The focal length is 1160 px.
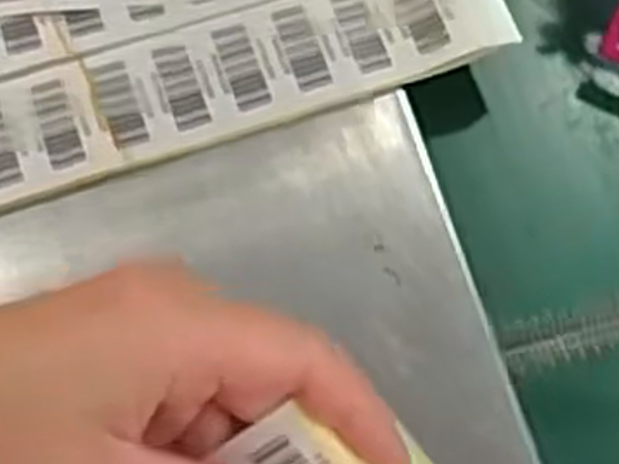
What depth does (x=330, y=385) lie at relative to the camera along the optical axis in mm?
298

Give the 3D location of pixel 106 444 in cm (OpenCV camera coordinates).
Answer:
(-5.1, 5.3, 28.9)

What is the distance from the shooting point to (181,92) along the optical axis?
0.466 meters

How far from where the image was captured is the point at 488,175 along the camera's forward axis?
1.585 feet

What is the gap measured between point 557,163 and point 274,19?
0.429 feet

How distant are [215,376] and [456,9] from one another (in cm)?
23.4

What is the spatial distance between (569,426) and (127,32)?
23.5 centimetres

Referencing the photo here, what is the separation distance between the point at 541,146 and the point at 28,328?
0.263m

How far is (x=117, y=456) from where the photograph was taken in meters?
0.290

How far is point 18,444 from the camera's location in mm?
291

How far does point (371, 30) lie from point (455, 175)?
0.224 feet

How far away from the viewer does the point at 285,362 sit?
0.959 feet

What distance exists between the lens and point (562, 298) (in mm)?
461

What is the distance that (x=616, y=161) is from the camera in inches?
19.03

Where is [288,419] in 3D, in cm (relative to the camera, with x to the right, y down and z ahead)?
(-0.6, 5.0, 30.8)

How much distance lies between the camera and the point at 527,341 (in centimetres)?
45.4

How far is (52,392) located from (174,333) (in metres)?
0.034

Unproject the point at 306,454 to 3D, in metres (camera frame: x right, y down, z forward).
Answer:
(-0.001, 0.060, 0.310)

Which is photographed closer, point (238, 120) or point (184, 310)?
point (184, 310)
